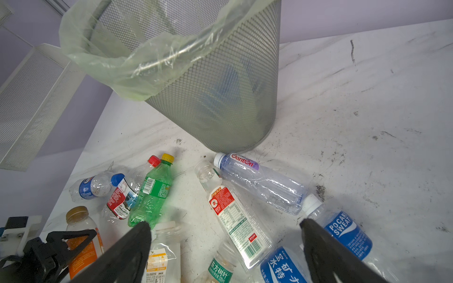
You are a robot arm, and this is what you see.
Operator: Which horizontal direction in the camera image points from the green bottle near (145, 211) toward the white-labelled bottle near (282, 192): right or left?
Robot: right
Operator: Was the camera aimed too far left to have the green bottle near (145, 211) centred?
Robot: no
